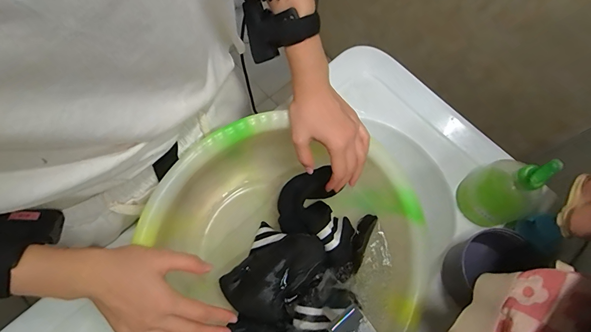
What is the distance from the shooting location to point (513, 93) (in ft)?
3.29

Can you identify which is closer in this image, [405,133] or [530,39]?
[405,133]

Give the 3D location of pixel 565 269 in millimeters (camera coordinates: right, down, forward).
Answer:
(230, 88, 301)

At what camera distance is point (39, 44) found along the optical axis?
0.19m

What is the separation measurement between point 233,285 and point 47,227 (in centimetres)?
23.5

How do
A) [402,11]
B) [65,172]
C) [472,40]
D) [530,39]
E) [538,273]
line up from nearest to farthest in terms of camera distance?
[65,172]
[538,273]
[530,39]
[472,40]
[402,11]

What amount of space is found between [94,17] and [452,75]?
1108 mm

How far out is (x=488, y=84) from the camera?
1.04 metres

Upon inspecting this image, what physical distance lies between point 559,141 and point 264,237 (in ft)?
2.96

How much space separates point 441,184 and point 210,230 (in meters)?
0.37

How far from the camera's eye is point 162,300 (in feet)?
1.16

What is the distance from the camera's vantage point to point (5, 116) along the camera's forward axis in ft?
0.67

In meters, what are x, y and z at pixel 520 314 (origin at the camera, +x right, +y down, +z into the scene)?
(0.185, 0.122, 0.291)

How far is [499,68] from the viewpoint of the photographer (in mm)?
994

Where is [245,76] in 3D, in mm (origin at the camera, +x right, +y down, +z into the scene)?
(-89, -159, 627)

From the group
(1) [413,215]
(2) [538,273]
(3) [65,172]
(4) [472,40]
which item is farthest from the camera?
(4) [472,40]

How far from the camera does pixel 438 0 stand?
3.322 ft

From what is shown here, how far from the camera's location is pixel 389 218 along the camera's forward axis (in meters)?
0.54

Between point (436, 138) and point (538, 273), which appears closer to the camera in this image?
point (538, 273)

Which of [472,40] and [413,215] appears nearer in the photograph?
[413,215]

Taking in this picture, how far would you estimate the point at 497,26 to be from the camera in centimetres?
92.7

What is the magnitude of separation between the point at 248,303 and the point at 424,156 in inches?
14.24

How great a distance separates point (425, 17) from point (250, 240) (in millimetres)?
903
